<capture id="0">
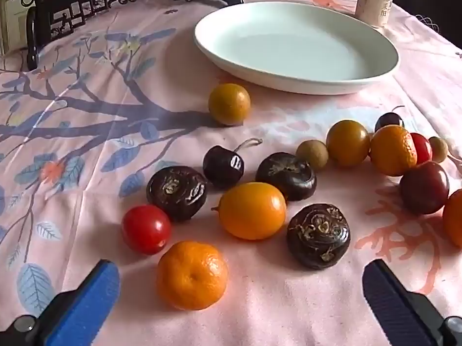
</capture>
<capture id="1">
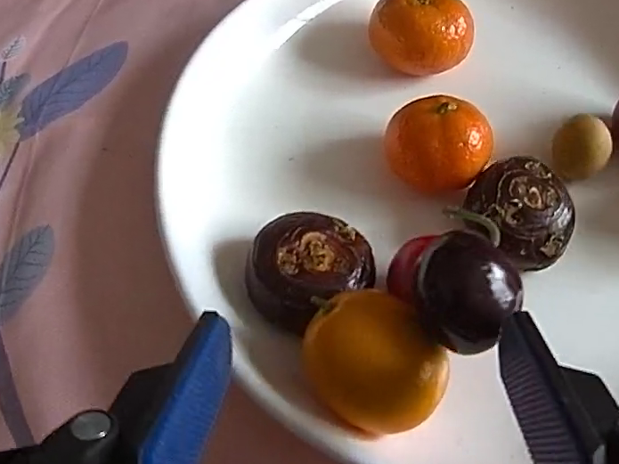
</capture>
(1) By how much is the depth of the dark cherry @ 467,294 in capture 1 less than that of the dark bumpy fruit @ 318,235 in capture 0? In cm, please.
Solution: 4.3 centimetres.
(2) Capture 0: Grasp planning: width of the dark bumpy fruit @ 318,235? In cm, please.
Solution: Approximately 3.9 centimetres.
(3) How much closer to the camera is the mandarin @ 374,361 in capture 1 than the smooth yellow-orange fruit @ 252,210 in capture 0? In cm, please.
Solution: 4.2 centimetres.
